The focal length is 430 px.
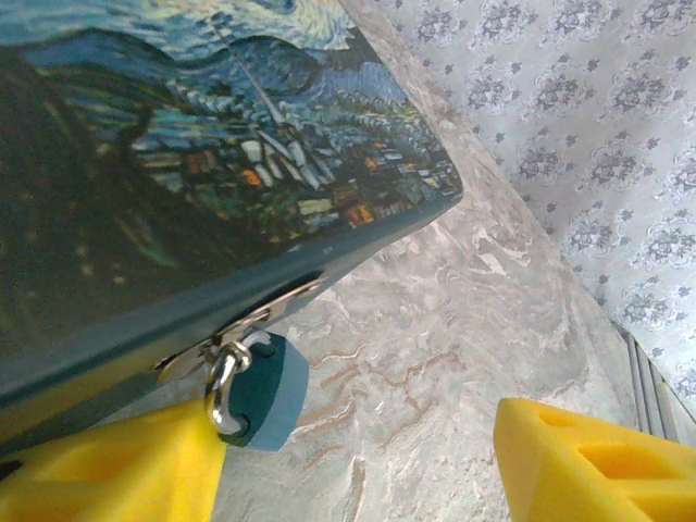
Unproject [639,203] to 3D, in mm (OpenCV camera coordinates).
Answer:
(352, -71, 518)

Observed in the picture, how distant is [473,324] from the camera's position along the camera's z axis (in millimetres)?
255

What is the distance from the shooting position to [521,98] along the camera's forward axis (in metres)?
0.55

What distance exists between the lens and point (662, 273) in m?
0.53

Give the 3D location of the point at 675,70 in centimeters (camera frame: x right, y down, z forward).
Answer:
(35.9, -21.3, 46.9)

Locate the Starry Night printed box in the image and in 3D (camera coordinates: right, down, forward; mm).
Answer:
(218,163), at (-17, -12, 54)

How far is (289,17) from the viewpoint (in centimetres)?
9.4

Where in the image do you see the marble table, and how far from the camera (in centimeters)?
(435, 359), 20.7 centimeters

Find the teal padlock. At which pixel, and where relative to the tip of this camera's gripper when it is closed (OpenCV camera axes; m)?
[266,392], offset (-0.019, -0.008, -0.003)

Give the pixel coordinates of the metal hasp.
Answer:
(272,310)

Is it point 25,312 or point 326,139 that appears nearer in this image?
point 25,312

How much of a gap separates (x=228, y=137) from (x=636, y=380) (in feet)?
1.76

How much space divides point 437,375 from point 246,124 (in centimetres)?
16.7

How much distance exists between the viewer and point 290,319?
15.5cm

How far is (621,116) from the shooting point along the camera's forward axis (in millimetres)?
504

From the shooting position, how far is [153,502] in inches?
2.50

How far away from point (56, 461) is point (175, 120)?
5.5cm

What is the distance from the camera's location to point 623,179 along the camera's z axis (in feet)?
1.71

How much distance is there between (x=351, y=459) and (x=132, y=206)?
0.405 ft

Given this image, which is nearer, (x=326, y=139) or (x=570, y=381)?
(x=326, y=139)

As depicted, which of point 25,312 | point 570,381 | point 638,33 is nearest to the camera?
point 25,312
